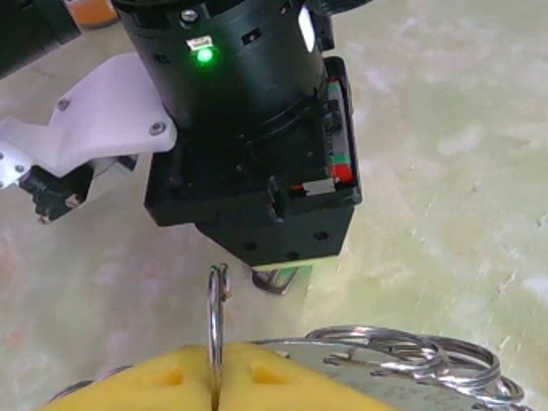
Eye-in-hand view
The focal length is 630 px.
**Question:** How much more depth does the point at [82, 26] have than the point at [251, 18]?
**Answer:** Roughly 11.4 inches

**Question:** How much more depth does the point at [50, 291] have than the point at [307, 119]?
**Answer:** Roughly 4.7 inches

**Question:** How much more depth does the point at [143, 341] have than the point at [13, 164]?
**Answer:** Roughly 3.0 inches

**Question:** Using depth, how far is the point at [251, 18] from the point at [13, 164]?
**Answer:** Roughly 4.2 inches

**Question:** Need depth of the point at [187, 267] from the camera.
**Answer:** Roughly 12.4 inches

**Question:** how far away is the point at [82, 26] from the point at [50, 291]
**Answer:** Roughly 9.1 inches

